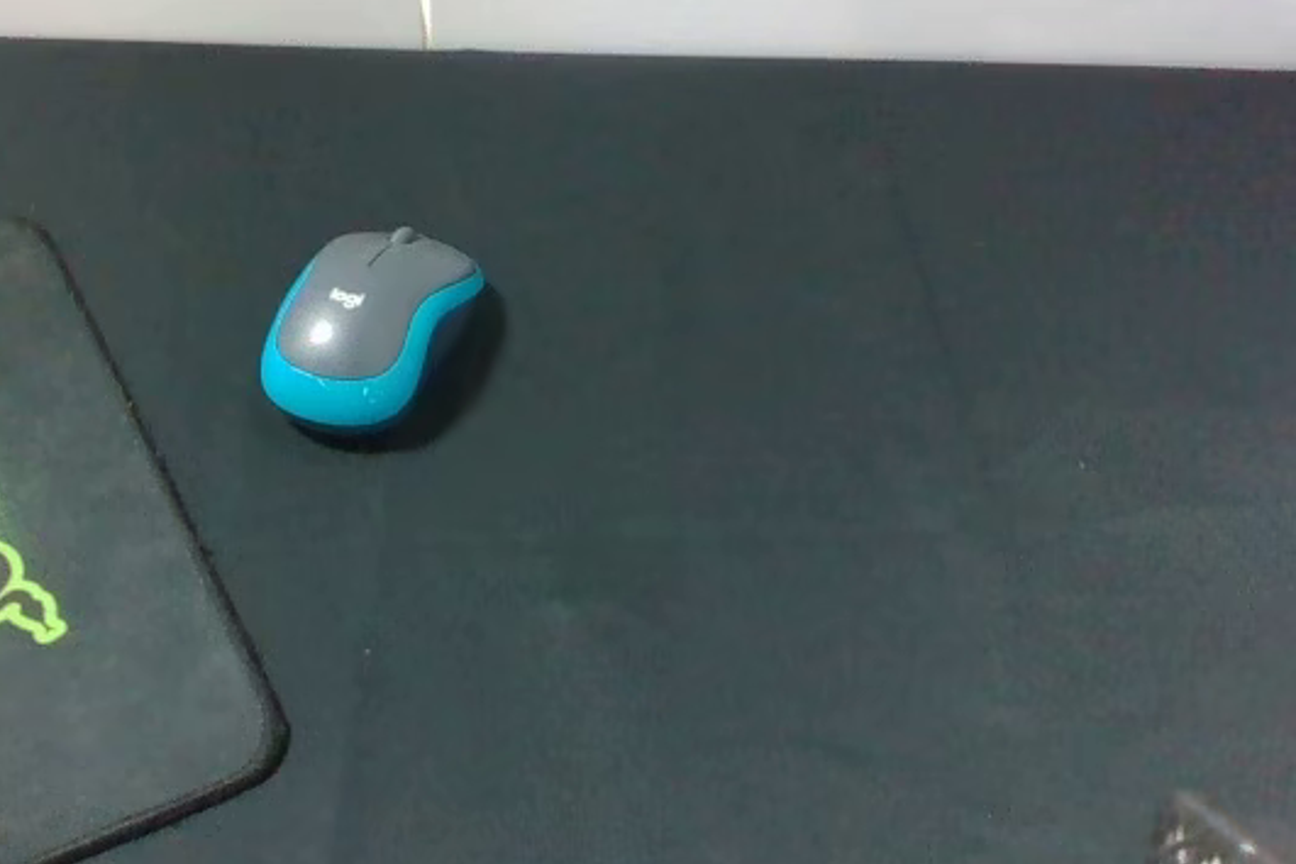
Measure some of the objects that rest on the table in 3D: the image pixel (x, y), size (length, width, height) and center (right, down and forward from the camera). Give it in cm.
- blue gray computer mouse: [355, 338], [7.9, 5.2, 4.3], [-9.4, -3.1, 50.4] cm

